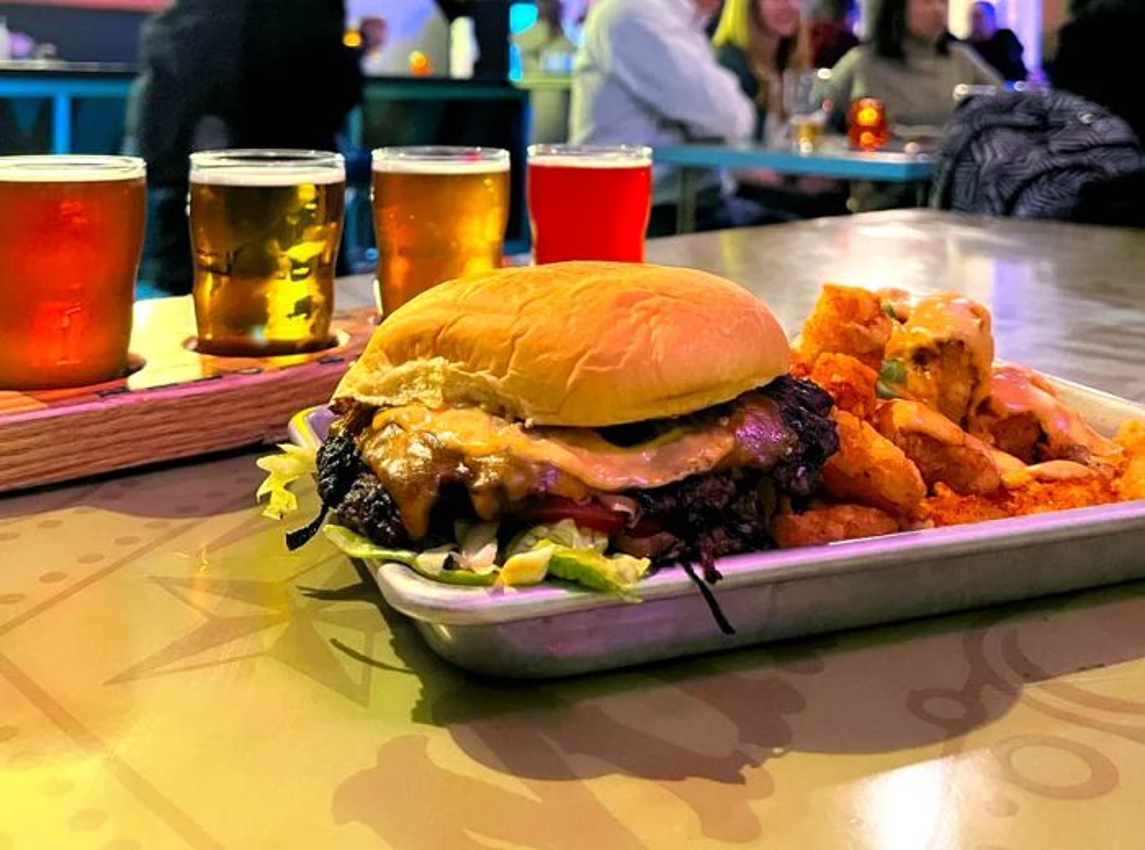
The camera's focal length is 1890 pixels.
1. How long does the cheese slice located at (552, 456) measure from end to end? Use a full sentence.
Taking its longest dimension, the cheese slice located at (552, 456) measures about 11.0 centimetres.
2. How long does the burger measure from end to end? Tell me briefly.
Taking its longest dimension, the burger measures about 13.4 centimetres.
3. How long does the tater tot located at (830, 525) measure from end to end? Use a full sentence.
Taking its longest dimension, the tater tot located at (830, 525) measures about 3.4 centimetres.
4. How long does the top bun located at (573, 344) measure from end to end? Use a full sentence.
Taking its longest dimension, the top bun located at (573, 344) measures about 11.2 centimetres.
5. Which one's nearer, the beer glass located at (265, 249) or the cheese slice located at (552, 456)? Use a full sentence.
Of the beer glass located at (265, 249) and the cheese slice located at (552, 456), the camera is closer to the cheese slice.
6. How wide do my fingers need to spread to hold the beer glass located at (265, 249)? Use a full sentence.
A gripper closing on the beer glass located at (265, 249) needs an opening of about 5.4 centimetres.
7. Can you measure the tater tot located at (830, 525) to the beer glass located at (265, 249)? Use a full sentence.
As the crow flies, the tater tot located at (830, 525) to the beer glass located at (265, 249) is 28.1 centimetres.
